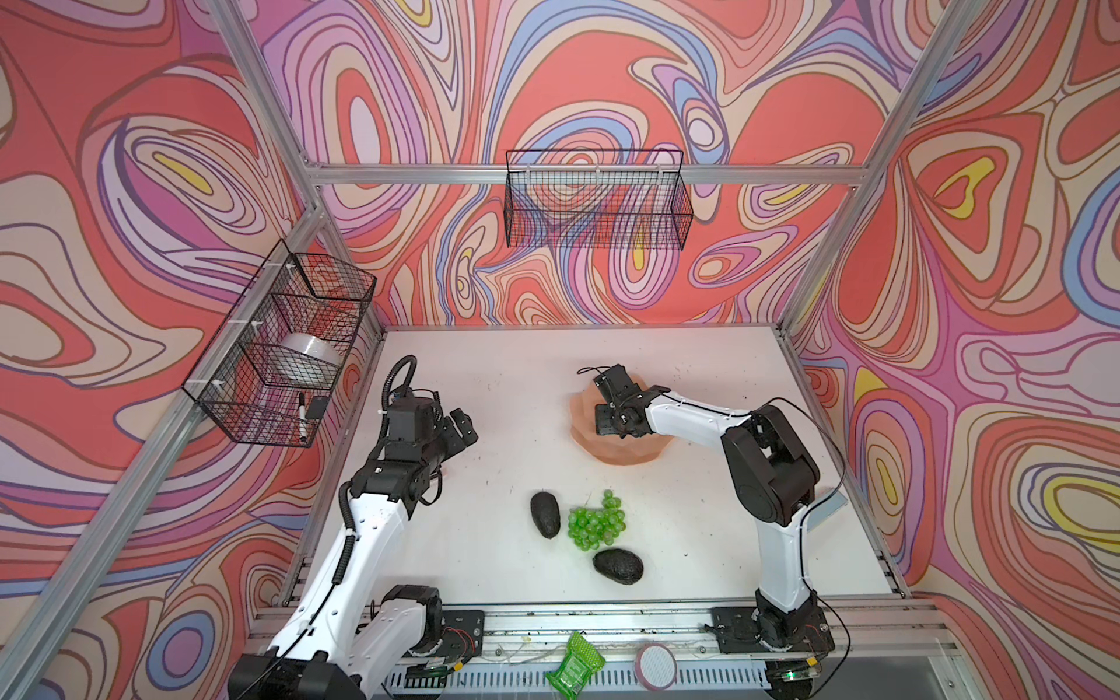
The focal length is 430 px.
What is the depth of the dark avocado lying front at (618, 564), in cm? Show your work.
Opposite edges: (596, 553), (641, 576)
Physical size ≈ 8.9 cm
Size in pixels = √((641 - 596)² + (576 - 553)²) = 51 px
Depth = focal length · physical size / size in pixels = 430 · 8.9 / 51 = 75.0 cm
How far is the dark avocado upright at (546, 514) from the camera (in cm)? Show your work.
Opposite edges: (540, 490), (552, 539)
Physical size ≈ 9.8 cm
Size in pixels = √((552 - 540)² + (539 - 490)²) = 50 px
Depth = focal length · physical size / size in pixels = 430 · 9.8 / 50 = 84.3 cm
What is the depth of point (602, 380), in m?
0.823
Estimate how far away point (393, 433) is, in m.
0.597
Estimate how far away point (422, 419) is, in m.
0.617
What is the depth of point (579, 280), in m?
1.171
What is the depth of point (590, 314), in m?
1.259
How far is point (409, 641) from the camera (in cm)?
60.3
